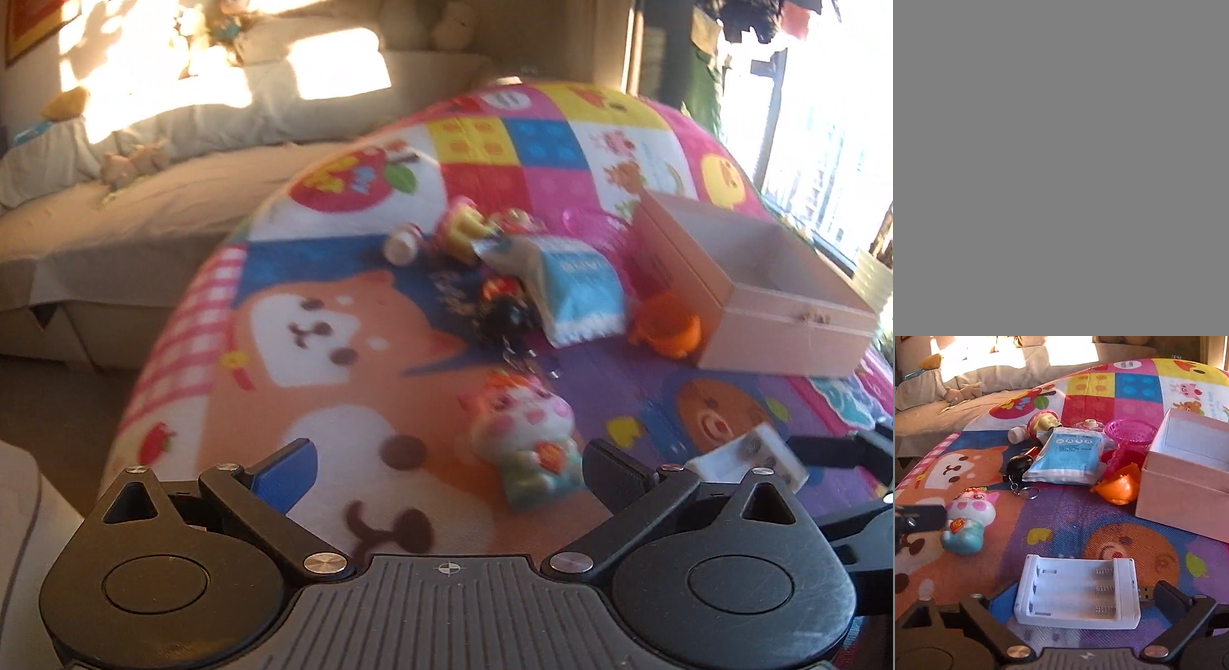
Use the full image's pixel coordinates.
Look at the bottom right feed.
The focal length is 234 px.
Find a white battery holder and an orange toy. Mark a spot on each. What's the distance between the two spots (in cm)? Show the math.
White battery holder: pixel (1078, 597), depth: about 12.3 cm
Orange toy: pixel (1121, 486), depth: about 20.1 cm
Difference in the image plane: about 8.2 cm
Depth difference = 20.1 - 12.3 = 7.8 cm
Total distance = sqrt(difference in the image plane^2 + depth difference^2) = sqrt(8.2^2 + 7.8^2) = 11.3 cm
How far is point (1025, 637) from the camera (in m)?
0.13
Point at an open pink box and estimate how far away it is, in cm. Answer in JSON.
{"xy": [1226, 510], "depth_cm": 17.2}
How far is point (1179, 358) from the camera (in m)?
0.80
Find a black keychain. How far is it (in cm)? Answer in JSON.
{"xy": [1019, 466], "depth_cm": 24.3}
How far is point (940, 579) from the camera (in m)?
0.16
